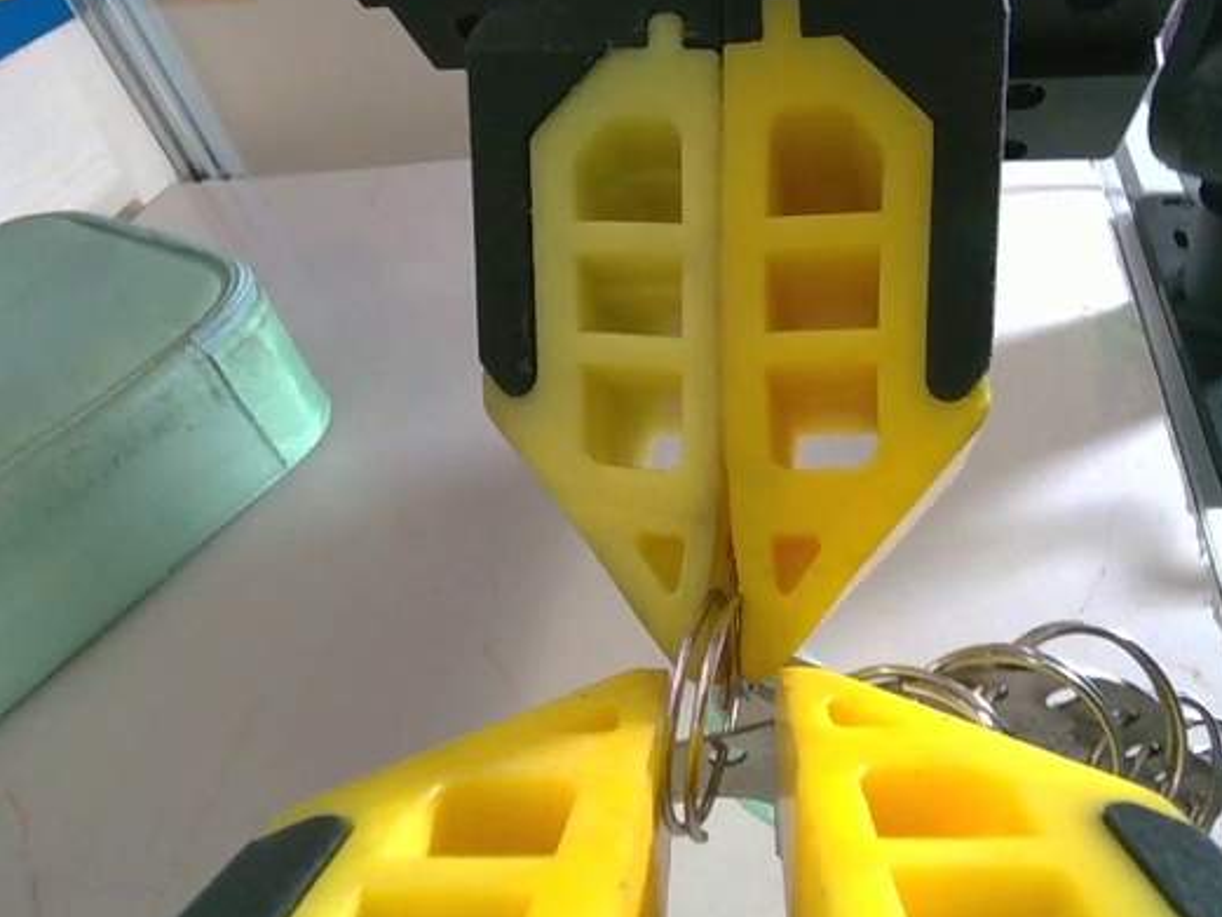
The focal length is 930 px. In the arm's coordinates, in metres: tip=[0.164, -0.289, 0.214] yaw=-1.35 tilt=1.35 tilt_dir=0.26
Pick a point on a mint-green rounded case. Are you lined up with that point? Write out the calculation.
Mint-green rounded case: at (76, 446)
Going straight down, the gripper lands at: (725, 717)
Offset right in the image: about -0.281 m
Offset up in the image: about 0.215 m
Image right, in the arm's axes = (cos(yaw), sin(yaw)) = (cos(-1.35), sin(-1.35)) = (0.219, -0.976)
Image up, in the arm's axes = (-sin(yaw), cos(yaw)) = (0.976, 0.219)
Move = offset right * image right + offset up * image up = -0.281 * (0.219, -0.976) + 0.215 * (0.976, 0.219) = (0.148, 0.321) m
New position = tip + move = (0.164, -0.289) + (0.148, 0.321) = (0.312, 0.032) m
Distance to move = sqrt(0.148^2 + 0.321^2) = 0.353 m
Lined up (within 0.02 m)? 0.353 >= 0.02, so no
